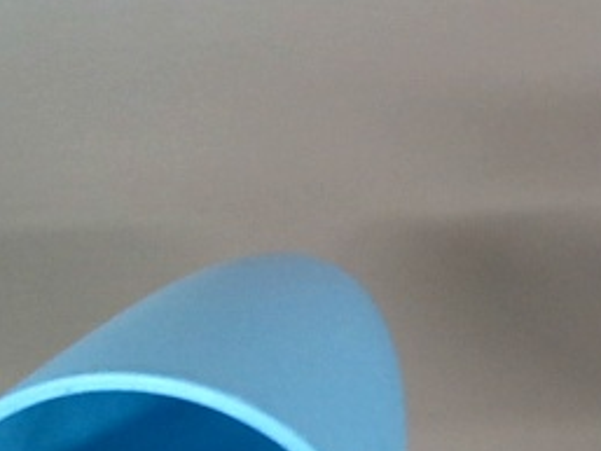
the depth at pixel (209, 45) in centimeters? Tell me briefly. Maybe 34.6 cm.
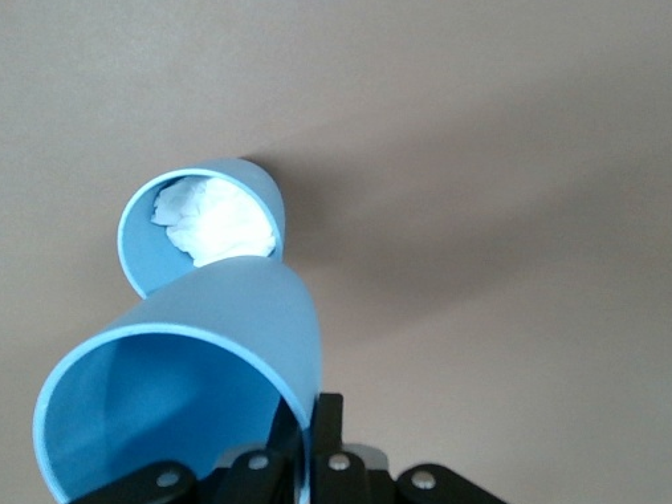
the depth at pixel (483, 403) in centimeters? Tell me briefly. Maybe 39.6 cm.
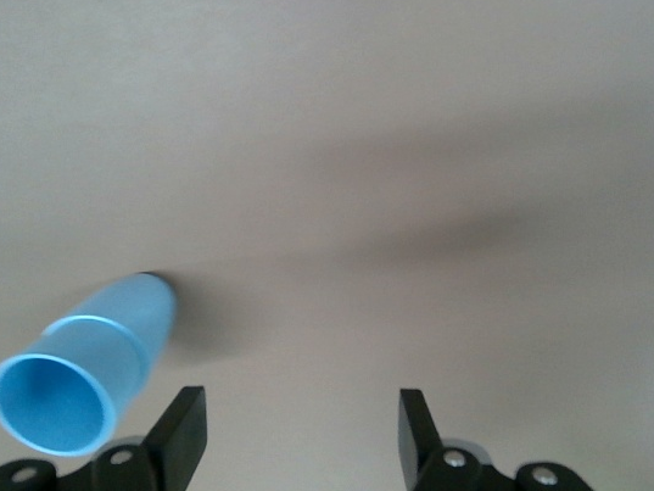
the depth at pixel (372, 429) in centimeters? Tell me briefly. Maybe 49.2 cm.
